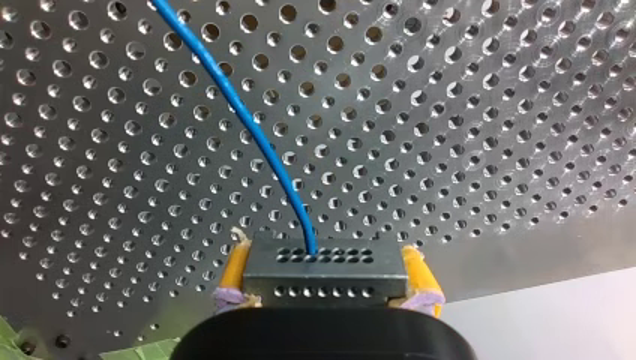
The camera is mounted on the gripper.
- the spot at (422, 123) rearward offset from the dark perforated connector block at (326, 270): 15.5 cm
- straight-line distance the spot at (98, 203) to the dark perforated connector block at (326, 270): 22.1 cm
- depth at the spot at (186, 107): 25.1 cm
